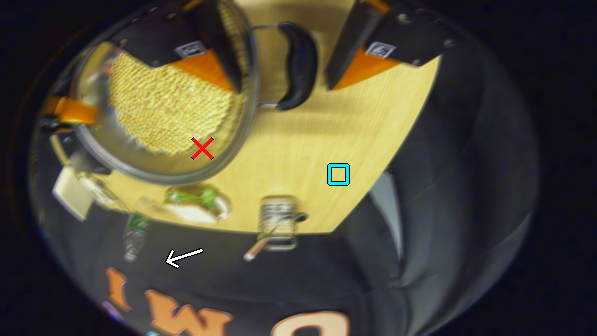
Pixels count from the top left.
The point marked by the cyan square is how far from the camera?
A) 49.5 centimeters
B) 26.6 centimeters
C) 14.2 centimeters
B
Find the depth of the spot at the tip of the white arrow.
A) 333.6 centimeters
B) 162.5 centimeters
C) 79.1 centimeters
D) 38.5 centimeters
D
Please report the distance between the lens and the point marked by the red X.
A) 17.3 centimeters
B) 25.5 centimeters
A
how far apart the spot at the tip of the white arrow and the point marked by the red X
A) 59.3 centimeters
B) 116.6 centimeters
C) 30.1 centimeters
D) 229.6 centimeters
A
